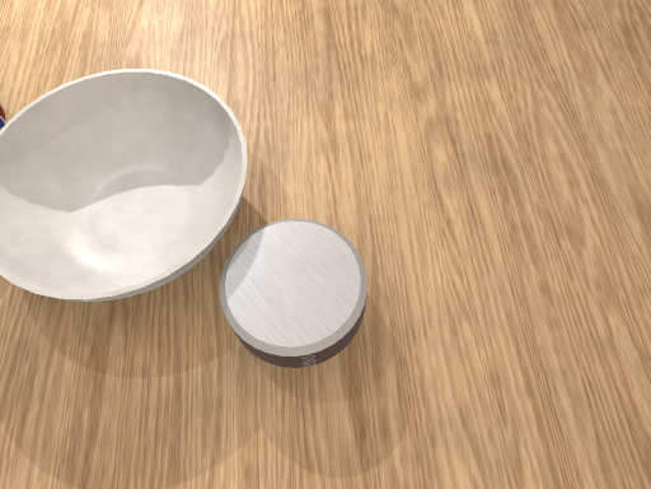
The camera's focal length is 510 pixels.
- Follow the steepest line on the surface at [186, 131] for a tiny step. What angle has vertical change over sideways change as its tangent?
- 44°
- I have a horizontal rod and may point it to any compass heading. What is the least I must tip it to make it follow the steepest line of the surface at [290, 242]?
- 0°
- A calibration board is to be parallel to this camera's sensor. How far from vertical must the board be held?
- 63°
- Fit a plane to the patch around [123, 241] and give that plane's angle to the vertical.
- 90°
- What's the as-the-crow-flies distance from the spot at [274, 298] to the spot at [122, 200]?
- 14 centimetres
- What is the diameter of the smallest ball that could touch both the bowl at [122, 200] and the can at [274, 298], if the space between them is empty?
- 1 centimetre
